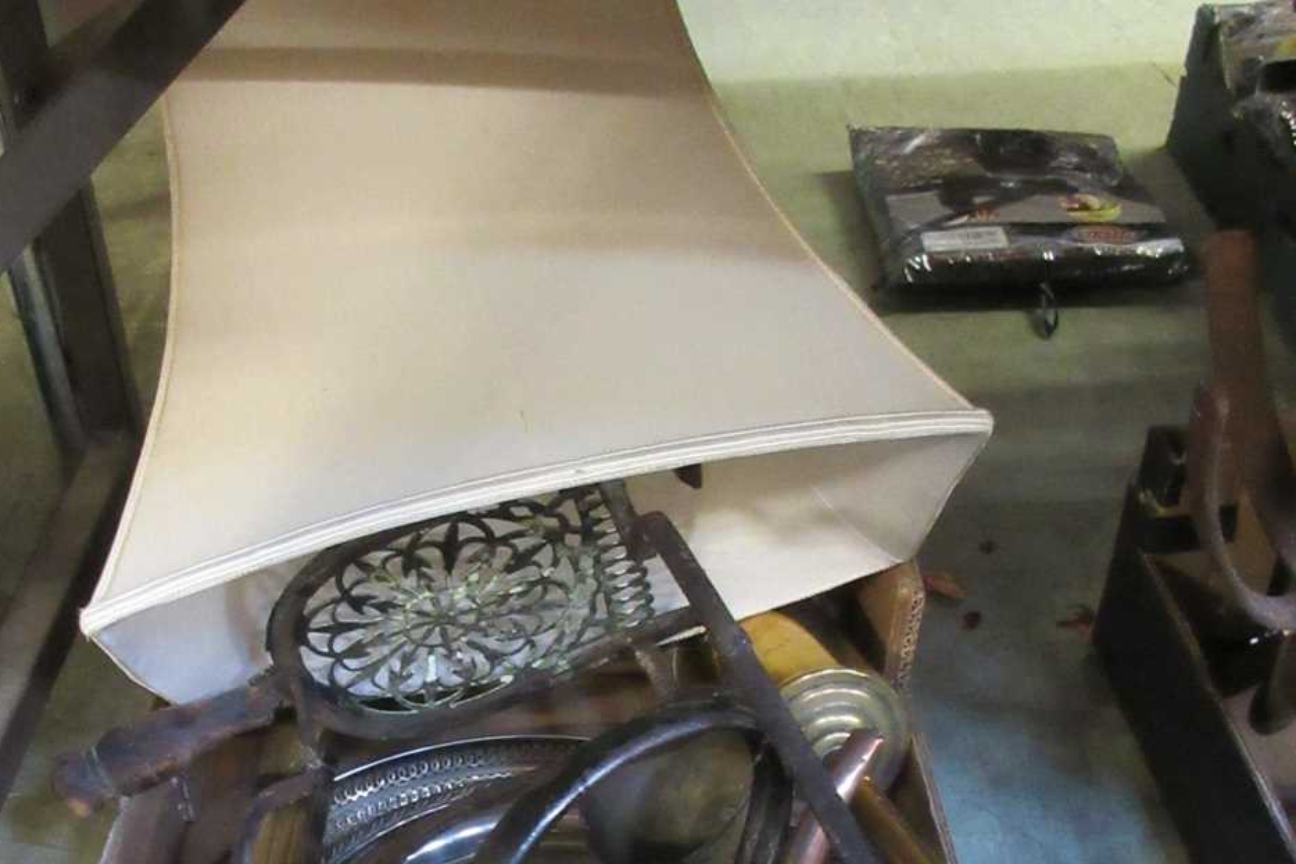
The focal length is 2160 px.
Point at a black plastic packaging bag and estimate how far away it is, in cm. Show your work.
Location: (1009, 210)
Endpoints: (859, 185), (1184, 247)
Size in pixels = sqrt((1184 - 859)^2 + (247 - 185)^2) = 331 px
Actual size ≈ 30.0 cm
Depth = focal length * actual size / size in pixels = 2160 * 30.0 / 331 = 195.8 cm
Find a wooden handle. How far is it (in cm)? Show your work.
Location: (160, 746)
Endpoints: (56, 792), (279, 689)
Size in pixels = sqrt((279 - 56)^2 + (792 - 689)^2) = 246 px
Actual size ≈ 12.2 cm
Depth = focal length * actual size / size in pixels = 2160 * 12.2 / 246 = 107.1 cm
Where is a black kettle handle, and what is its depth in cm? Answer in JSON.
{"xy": [529, 834], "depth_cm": 76.5}
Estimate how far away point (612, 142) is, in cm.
131.4
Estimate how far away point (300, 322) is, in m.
1.192
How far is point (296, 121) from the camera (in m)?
1.332
